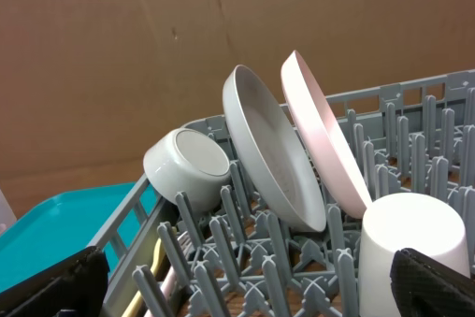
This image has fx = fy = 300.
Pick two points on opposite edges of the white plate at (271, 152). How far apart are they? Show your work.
Actual span ≈ 15.0 cm
Edge pixels: (231, 73), (310, 230)
Apparent span = sqrt((310 - 231)^2 + (230 - 73)^2) = 176 px
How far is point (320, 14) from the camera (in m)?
0.517
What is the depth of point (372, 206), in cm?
20.5
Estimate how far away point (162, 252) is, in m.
0.340
